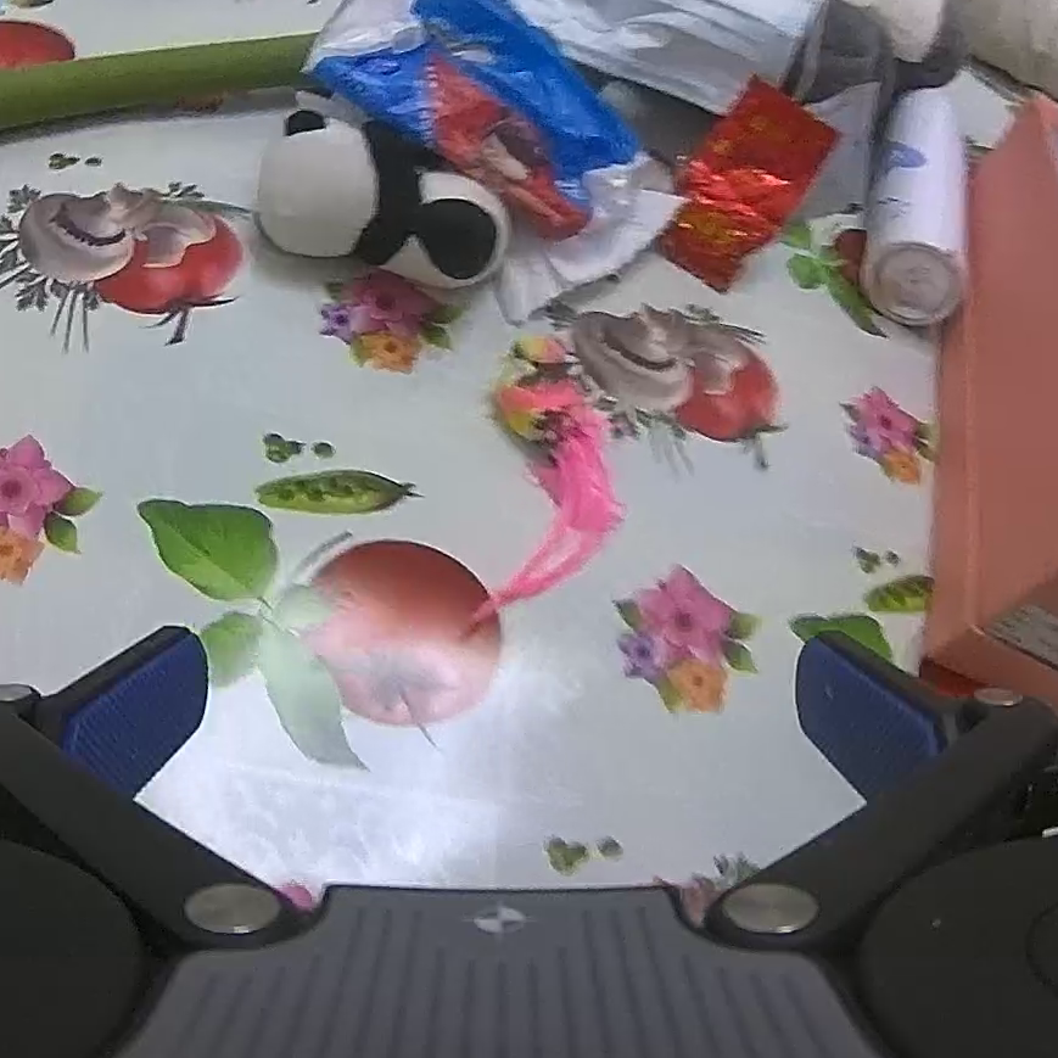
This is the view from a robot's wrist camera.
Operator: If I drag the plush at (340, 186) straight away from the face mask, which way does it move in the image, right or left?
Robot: left
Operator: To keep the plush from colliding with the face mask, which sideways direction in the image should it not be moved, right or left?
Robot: right
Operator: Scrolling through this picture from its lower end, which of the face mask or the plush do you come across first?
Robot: the plush
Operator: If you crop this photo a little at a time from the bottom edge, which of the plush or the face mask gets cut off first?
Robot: the plush
